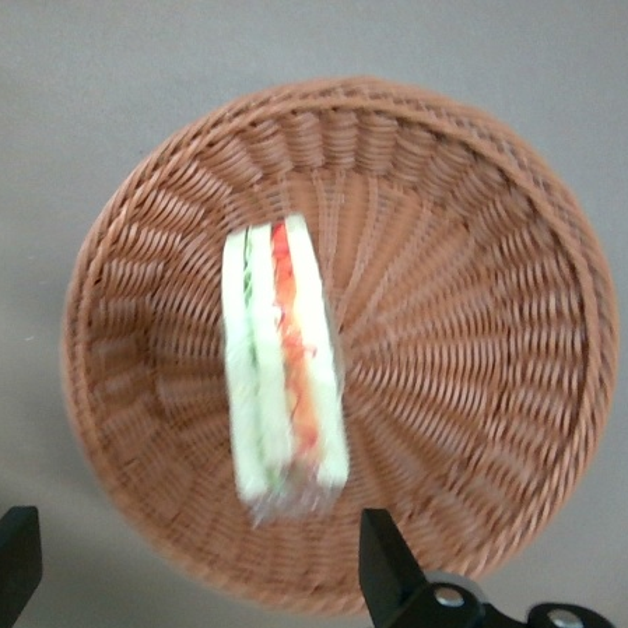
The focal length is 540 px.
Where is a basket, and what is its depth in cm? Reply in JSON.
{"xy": [469, 286], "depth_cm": 31.3}
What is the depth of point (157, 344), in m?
0.335
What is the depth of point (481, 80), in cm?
30.3
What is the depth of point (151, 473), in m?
0.328
